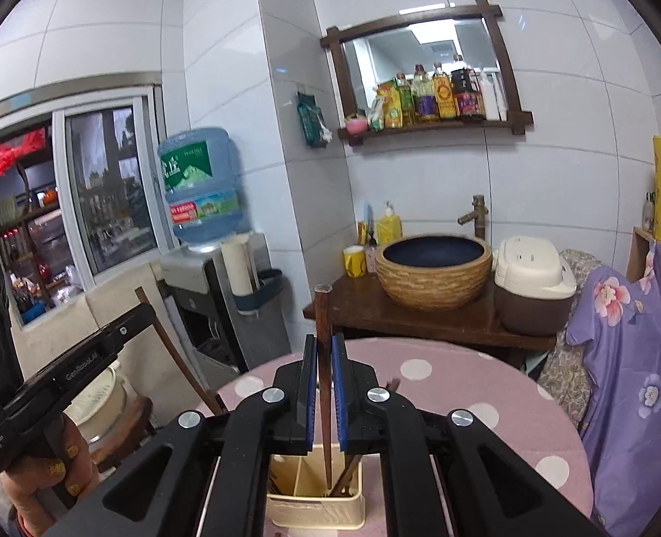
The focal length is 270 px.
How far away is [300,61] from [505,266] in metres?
0.968

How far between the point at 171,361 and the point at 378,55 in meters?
1.527

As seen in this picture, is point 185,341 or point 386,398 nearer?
point 386,398

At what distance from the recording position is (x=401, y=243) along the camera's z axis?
0.956m

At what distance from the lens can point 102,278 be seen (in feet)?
2.405

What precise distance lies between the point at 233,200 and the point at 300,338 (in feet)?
1.954

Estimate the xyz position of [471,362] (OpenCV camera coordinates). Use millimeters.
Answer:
(314, 206, 521)

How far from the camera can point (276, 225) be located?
91.6cm

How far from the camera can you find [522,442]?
298 mm

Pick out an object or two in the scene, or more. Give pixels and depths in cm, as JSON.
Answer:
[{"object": "basin", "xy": [434, 271], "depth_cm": 66.9}, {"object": "holder", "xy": [314, 505], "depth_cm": 19.9}, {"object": "round pink table", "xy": [456, 386], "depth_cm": 47.1}, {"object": "rice cooker", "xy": [531, 280], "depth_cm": 48.2}]

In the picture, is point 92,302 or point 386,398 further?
point 92,302

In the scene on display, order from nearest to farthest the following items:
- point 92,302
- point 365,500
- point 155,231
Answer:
point 365,500 < point 92,302 < point 155,231

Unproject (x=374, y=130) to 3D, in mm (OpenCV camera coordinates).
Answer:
(167, -515, 919)

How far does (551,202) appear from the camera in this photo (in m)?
0.743

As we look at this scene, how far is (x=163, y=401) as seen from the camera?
0.900 m

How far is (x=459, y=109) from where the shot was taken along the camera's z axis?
72.5cm

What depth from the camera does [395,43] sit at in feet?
2.594

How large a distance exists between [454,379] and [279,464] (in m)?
0.389
